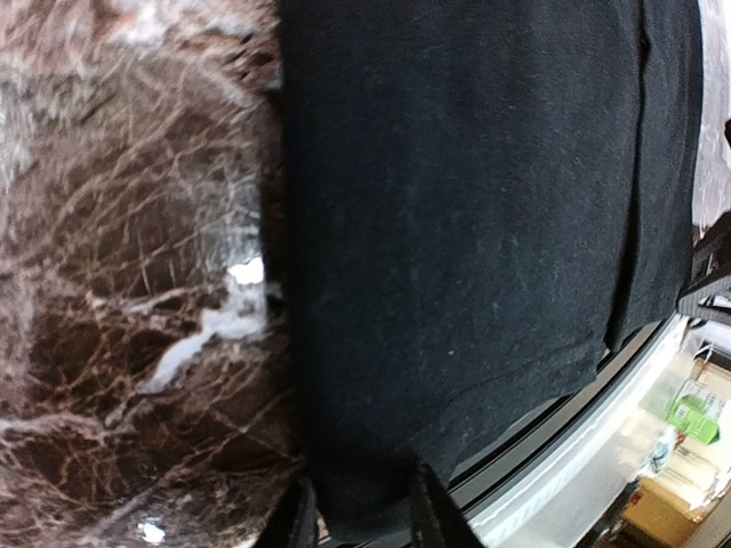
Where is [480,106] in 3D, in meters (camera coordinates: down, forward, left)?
(-0.038, 0.080, -0.028)

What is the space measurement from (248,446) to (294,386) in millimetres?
18

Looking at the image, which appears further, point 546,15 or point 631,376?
point 631,376

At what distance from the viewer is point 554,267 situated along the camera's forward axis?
0.11 metres

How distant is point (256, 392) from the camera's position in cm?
7.6

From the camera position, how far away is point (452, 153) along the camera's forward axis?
0.261 feet

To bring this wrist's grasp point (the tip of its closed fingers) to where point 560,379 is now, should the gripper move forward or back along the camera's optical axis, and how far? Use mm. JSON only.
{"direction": "forward", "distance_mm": 43}

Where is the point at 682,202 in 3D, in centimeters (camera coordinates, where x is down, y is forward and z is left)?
(-4.9, 19.6, -21.9)

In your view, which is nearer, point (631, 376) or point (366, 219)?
point (366, 219)

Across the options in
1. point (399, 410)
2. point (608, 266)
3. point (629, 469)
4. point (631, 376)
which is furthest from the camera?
point (629, 469)

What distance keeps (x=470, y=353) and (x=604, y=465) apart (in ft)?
1.09

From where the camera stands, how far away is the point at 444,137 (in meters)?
0.08

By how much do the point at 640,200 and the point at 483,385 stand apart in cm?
11.6

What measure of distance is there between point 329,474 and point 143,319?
60 millimetres

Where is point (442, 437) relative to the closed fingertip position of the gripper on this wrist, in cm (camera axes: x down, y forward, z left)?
(-0.7, 1.2, -2.3)

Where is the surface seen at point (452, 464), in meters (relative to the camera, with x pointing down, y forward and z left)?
(0.060, 0.113, -0.031)

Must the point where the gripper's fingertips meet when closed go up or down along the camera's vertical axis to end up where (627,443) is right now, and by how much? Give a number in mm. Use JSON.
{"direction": "down", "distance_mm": 134}

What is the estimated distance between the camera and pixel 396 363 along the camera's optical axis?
0.285 feet

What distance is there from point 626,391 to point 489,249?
24.0cm

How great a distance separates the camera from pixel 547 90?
9.1 cm

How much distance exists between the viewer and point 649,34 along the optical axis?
0.12 meters

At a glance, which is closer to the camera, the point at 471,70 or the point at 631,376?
the point at 471,70

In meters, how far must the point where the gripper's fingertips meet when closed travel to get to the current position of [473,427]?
0.04

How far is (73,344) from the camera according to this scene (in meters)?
0.05

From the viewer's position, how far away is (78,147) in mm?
47

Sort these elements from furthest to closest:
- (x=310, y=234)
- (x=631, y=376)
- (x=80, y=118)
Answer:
(x=631, y=376), (x=310, y=234), (x=80, y=118)

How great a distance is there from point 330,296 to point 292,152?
2.8 cm
